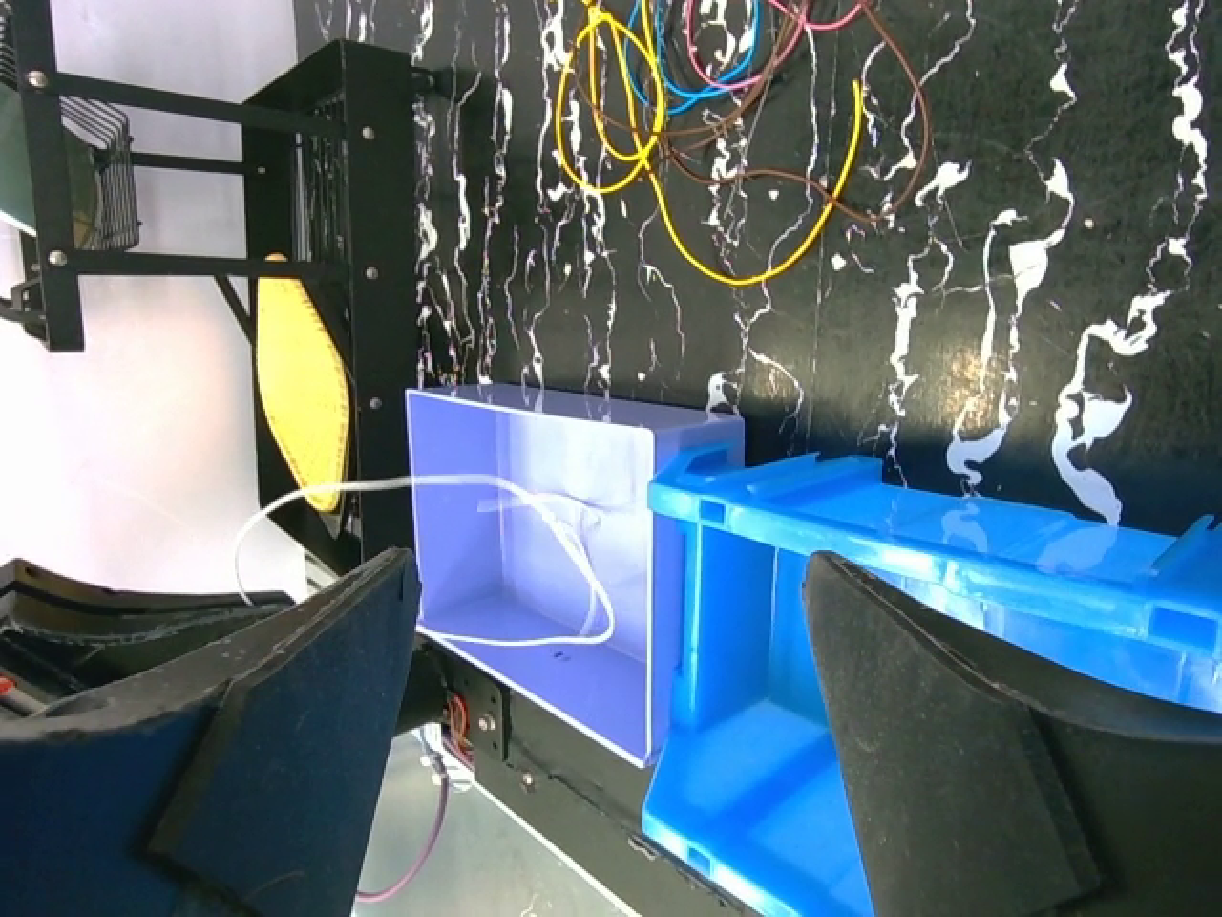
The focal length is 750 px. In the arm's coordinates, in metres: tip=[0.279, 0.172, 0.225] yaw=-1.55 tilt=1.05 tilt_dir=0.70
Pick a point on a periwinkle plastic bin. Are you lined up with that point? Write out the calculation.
Periwinkle plastic bin: at (499, 581)
Where the gripper would land if it went straight down: (1013, 466)
Gap right in the picture ≈ -0.354 m
Gap up in the picture ≈ -0.118 m
Picture right, in the arm's axes = (cos(yaw), sin(yaw)) = (cos(-1.55), sin(-1.55)) = (0.021, -1.000)
Picture up, in the arm's axes = (-sin(yaw), cos(yaw)) = (1.000, 0.021)
Move = gap right * picture right + gap up * picture up = -0.354 * (0.021, -1.000) + (-0.118) * (1.000, 0.021) = (-0.125, 0.352) m
New position = tip + move = (0.279, 0.172) + (-0.125, 0.352) = (0.154, 0.524) m
Distance to move = sqrt((-0.125)^2 + 0.352^2) = 0.374 m
Lined up (within 0.02 m)? 0.374 >= 0.02, so no
